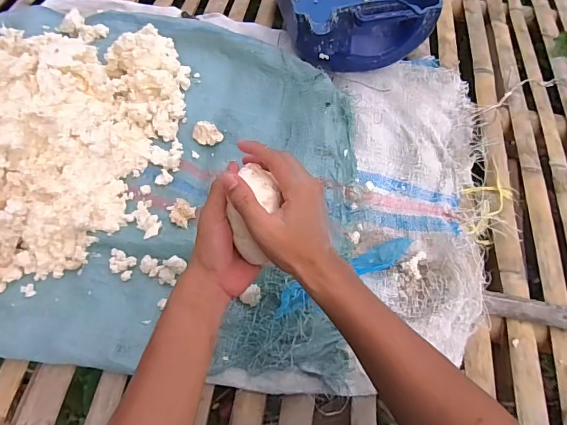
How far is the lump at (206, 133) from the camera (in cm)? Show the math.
Edge pixels: (192, 135), (223, 135)
Actual span ≈ 5.8 cm
Apparent span = 223 - 192 = 31 px
Focal length ≈ 410 px
Distance from the camera = focal length · actual span / apparent span = 410 · 5.8 / 31 = 76.7 cm
